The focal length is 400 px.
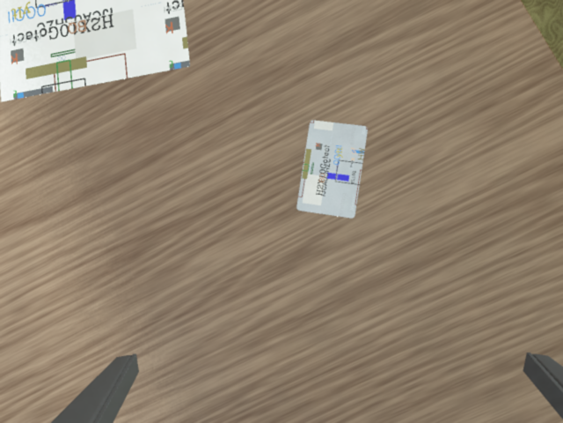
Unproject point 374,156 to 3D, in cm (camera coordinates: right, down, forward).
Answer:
(8.5, -5.0, 36.7)

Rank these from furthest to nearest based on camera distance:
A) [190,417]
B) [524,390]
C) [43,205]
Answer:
1. [43,205]
2. [190,417]
3. [524,390]

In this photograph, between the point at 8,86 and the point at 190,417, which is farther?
the point at 8,86

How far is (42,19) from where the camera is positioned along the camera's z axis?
16.74 inches

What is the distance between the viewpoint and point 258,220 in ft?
1.238

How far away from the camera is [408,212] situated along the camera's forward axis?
1.178 ft

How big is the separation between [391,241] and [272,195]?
11.7cm

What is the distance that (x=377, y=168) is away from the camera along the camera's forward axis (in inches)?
14.40

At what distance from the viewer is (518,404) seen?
1.100 feet

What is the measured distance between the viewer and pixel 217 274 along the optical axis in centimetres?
37.9

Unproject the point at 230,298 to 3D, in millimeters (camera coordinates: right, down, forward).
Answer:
(-48, 81, 375)

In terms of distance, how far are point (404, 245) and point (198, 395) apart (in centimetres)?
23.5

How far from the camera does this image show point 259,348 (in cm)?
36.8

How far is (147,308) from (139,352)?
0.139 feet

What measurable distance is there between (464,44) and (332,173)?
0.166 m

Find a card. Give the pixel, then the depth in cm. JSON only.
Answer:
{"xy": [332, 168], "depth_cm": 37.1}

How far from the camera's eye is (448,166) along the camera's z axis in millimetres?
357
